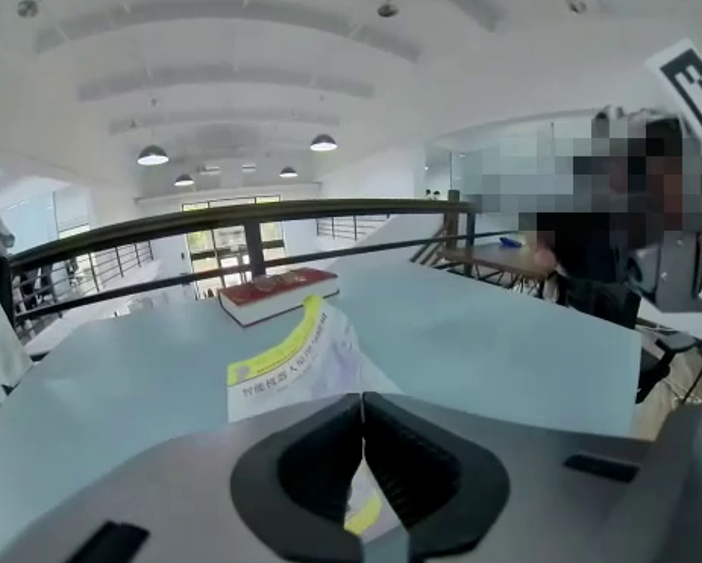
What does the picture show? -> A gripper's black jaws are over a pale table with a yellow and white book and a thick red one, in a large room with a railing.
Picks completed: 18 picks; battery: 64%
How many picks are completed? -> 18 picks
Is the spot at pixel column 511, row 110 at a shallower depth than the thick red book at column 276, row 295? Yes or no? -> No
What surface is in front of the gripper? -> It is a smooth, pale blue-green tabletop.
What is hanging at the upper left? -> Dome-shaped ceiling lamps
